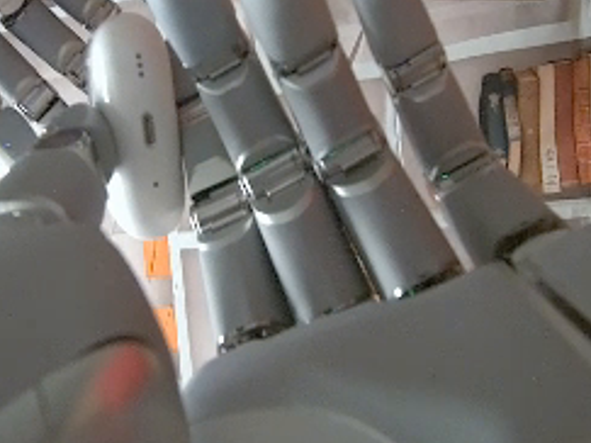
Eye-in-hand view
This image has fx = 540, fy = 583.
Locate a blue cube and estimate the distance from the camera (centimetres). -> This image doesn't seem to have a blue cube in it.
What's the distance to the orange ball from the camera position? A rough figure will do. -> This photo doesn't show any orange ball.
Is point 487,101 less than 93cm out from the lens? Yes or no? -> yes
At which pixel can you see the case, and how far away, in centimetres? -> 137,118, 11cm
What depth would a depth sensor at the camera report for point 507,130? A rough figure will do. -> 59cm
